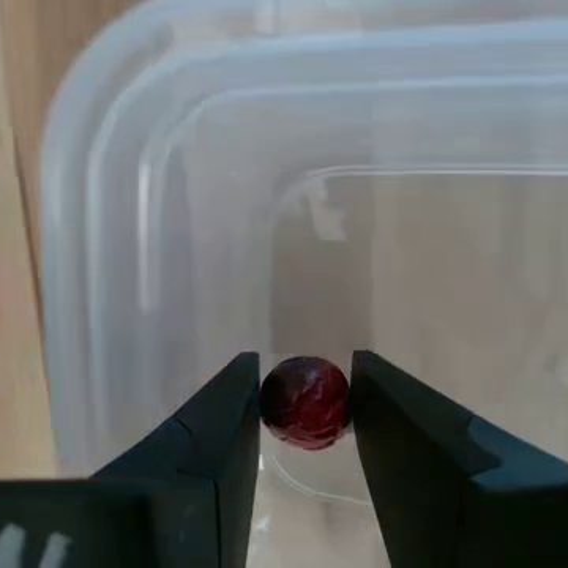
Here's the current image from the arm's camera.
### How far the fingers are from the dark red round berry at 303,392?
About 0.5 inches.

